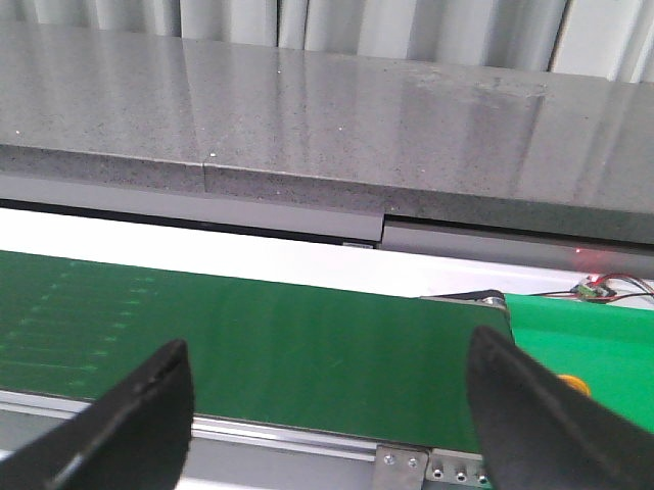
1. If this photo were turned upside down, which would then appear lower in it: the metal bracket at (401, 467) or the green conveyor belt at (298, 356)?
The green conveyor belt.
2. If grasping right here misses the metal bracket at (401, 467), should the retry be further to the right or left in the camera view?
Right.
